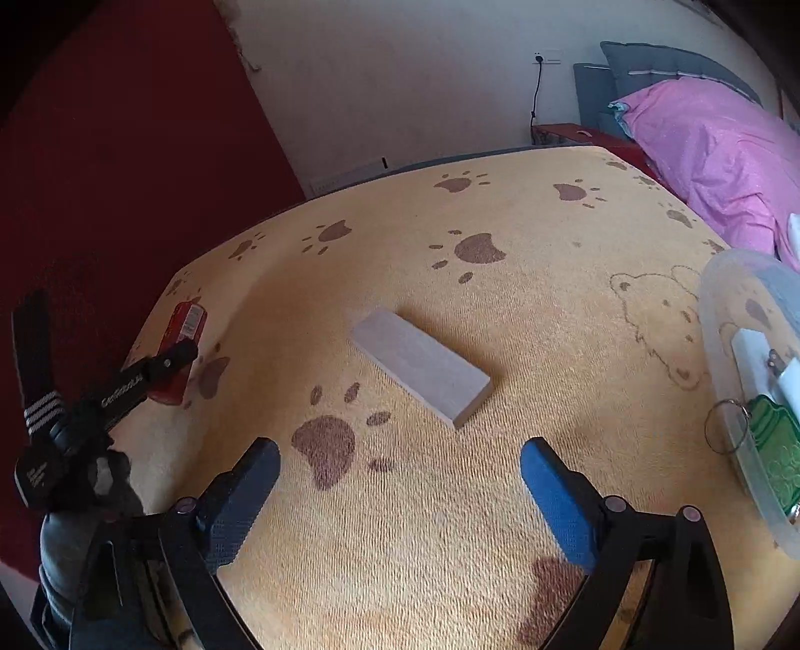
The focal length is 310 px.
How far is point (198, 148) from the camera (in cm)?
61.0
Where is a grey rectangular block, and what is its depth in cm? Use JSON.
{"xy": [419, 366], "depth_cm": 16.2}
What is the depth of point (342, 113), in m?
1.13
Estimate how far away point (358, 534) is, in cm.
13.1
